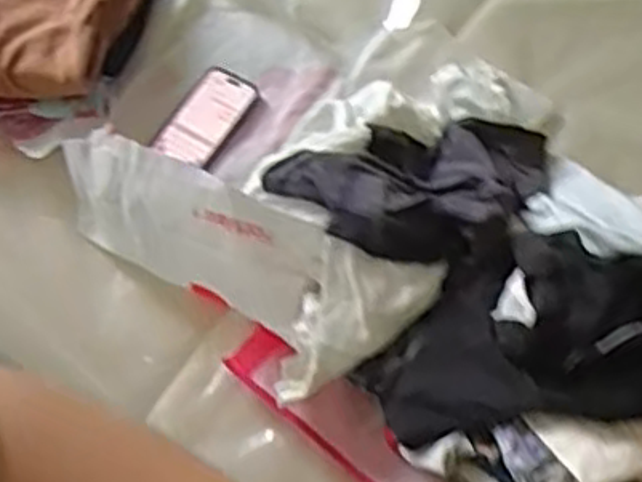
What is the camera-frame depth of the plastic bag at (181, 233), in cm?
99.9
